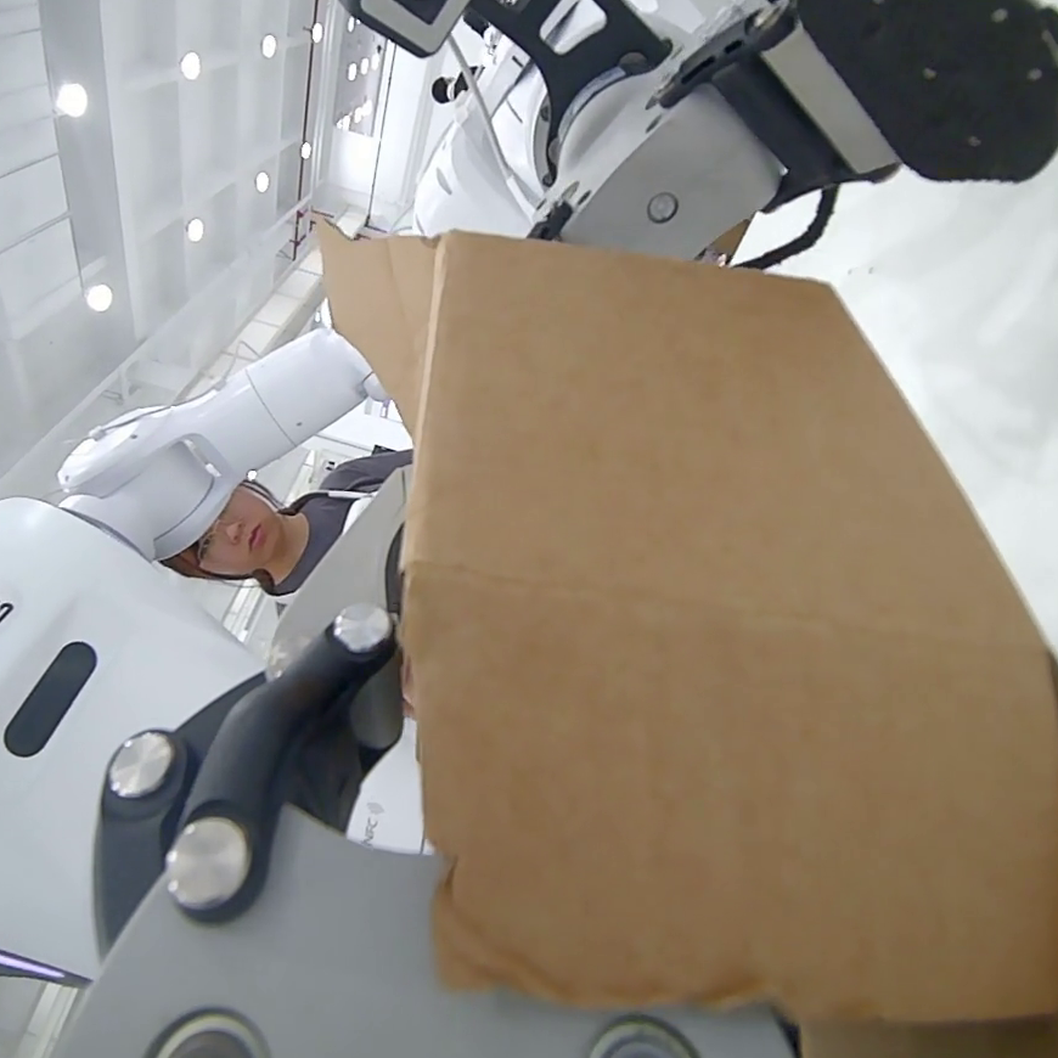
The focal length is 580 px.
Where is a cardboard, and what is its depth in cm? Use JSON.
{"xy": [732, 682], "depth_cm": 6.2}
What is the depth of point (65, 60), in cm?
408.1
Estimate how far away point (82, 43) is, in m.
4.052
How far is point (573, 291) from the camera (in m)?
0.102
